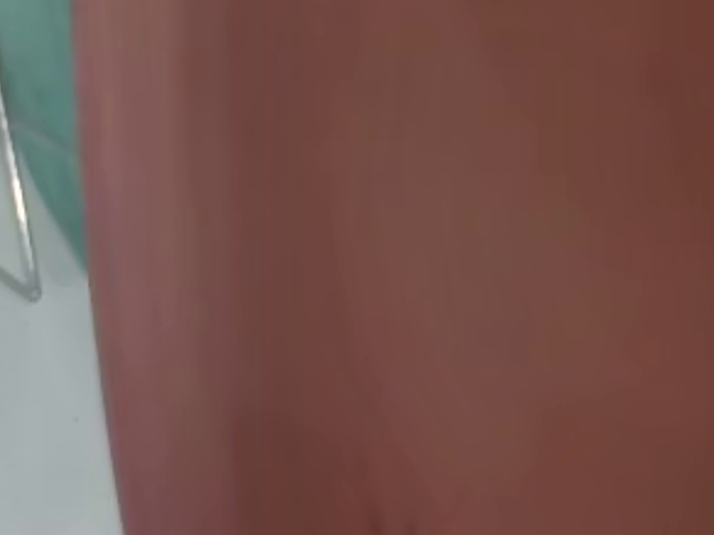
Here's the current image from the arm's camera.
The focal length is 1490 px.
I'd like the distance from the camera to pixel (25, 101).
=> 36.5 cm.
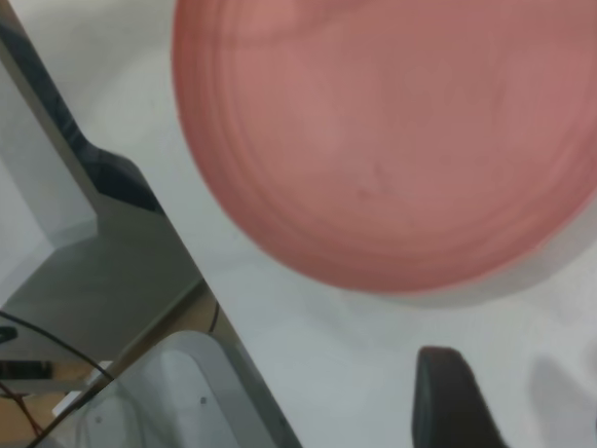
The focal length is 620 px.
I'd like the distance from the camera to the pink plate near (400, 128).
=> 36.1 cm.
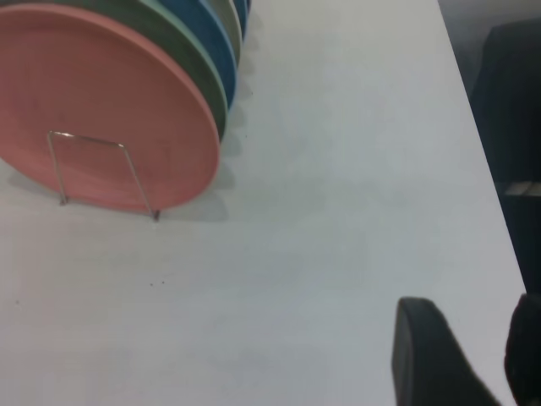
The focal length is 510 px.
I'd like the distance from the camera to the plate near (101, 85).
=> 36.9 cm.
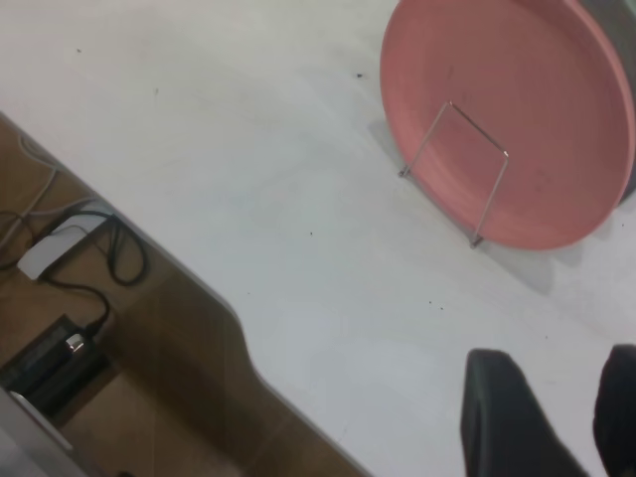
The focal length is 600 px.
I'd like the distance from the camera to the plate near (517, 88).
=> 39.0 cm.
